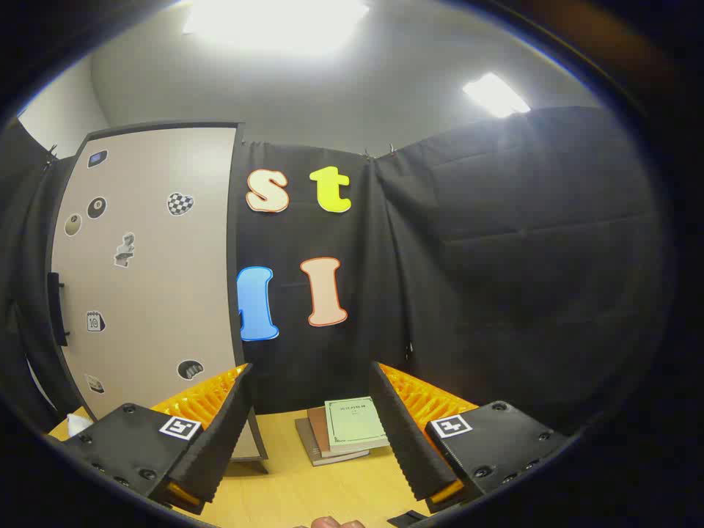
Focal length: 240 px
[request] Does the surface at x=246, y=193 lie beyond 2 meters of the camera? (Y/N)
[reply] N
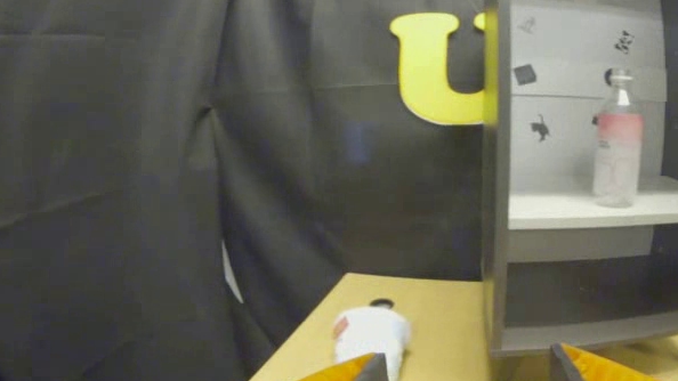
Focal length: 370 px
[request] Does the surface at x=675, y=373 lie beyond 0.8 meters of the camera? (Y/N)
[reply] N
